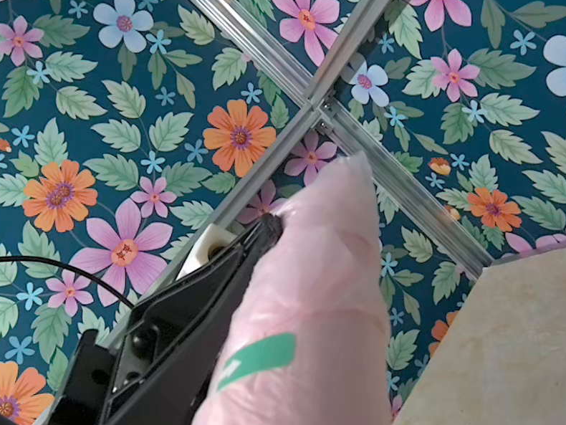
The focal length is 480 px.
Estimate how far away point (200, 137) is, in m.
0.741
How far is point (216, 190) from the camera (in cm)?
74.0
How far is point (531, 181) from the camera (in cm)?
64.6
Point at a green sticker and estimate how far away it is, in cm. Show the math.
Pixel: (269, 353)
Opposite edges: (219, 373), (295, 344)
Size in pixels = sqrt((295 - 219)^2 + (373 - 344)^2) = 81 px
Actual size ≈ 1.7 cm
Distance from the camera = focal length * actual size / size in pixels = 480 * 1.7 / 81 = 10.1 cm
